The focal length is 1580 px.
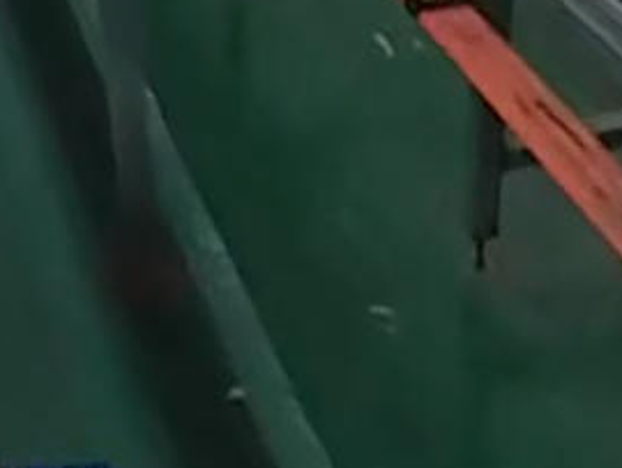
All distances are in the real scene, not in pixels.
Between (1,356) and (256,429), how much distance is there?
36.9cm

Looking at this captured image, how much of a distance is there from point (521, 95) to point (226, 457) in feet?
2.087

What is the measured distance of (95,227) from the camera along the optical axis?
89.68 inches

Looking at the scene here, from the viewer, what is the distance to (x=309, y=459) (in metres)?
2.181

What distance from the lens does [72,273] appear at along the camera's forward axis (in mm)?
2163

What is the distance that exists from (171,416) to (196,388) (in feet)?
0.212

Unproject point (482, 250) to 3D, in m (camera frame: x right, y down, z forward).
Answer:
(0.238, 0.023, 2.242)

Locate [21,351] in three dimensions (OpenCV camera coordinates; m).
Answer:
(-0.380, 0.155, 2.053)

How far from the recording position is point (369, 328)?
2.358 meters

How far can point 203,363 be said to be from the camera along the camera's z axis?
2.187 meters

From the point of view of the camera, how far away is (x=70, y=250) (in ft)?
7.269

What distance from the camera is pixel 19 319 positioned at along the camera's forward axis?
2.081 meters

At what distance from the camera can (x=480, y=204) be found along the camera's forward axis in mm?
2238

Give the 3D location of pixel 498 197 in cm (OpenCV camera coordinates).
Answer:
(25.6, -5.1, 220.7)

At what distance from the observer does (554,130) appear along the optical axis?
185.4cm
